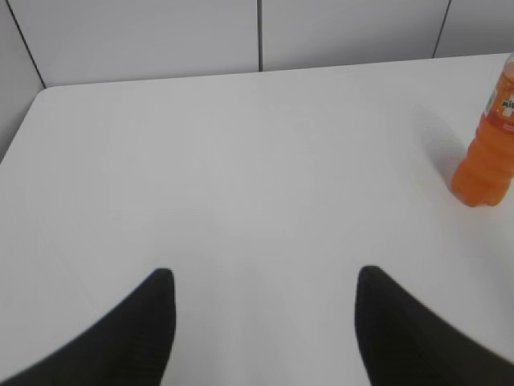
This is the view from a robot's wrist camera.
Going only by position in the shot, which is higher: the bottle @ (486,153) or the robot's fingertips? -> the bottle @ (486,153)
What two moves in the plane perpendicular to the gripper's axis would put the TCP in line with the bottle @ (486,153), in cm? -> right by 24.3 cm, then down by 5.3 cm
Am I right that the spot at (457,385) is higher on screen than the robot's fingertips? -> no
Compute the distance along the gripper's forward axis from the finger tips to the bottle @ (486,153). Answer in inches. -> around 12.4 in
